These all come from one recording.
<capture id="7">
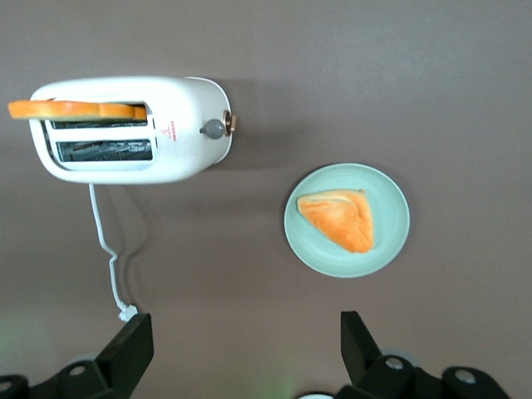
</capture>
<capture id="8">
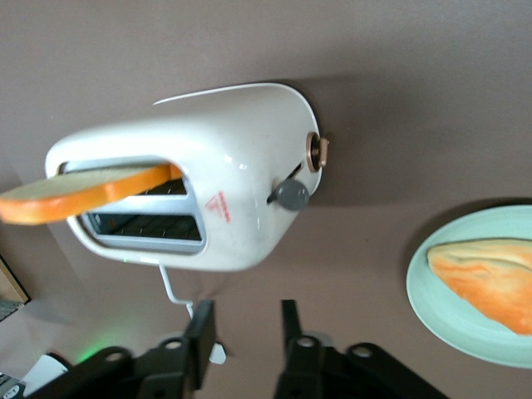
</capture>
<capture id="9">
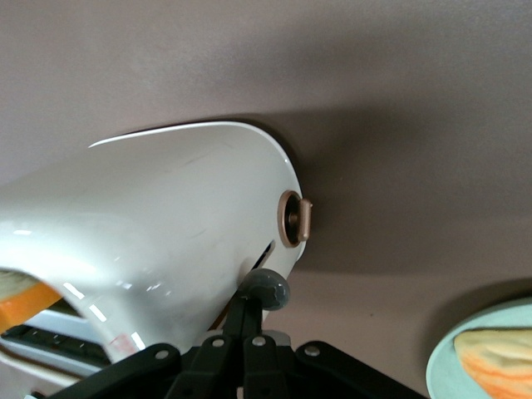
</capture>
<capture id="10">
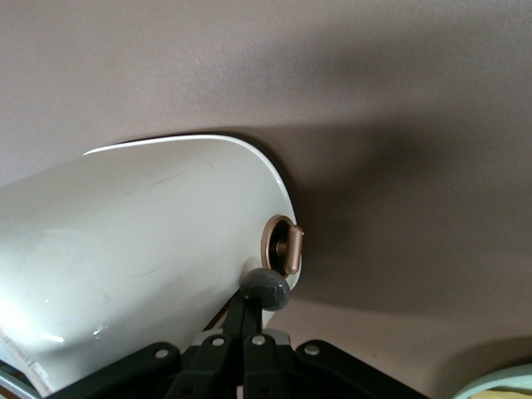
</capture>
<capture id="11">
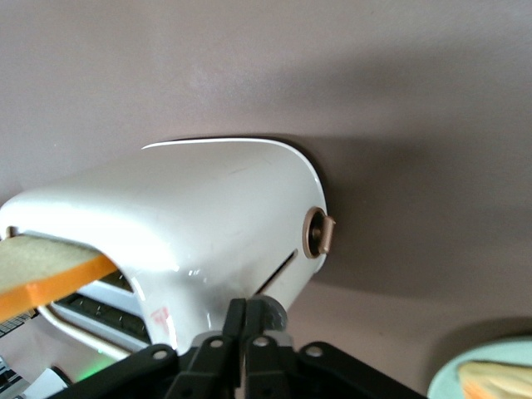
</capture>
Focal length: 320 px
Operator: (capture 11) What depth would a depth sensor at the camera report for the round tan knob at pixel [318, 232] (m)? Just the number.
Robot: 0.241
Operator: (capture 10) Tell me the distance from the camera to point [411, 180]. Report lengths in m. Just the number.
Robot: 0.183
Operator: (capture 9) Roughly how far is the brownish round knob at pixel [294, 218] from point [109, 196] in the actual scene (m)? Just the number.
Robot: 0.115
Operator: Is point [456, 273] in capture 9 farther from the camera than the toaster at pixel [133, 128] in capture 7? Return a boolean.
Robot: False
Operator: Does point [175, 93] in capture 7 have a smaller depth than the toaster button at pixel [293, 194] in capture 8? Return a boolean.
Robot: False
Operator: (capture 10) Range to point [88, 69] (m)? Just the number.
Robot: 0.268
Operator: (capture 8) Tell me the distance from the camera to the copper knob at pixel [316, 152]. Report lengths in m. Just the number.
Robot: 0.305
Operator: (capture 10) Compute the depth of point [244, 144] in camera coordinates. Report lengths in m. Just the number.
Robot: 0.203
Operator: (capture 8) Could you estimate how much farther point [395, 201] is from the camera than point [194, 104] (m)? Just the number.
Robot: 0.067
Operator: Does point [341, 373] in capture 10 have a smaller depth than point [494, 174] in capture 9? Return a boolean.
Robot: True
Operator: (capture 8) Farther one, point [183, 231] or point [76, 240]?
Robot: point [76, 240]
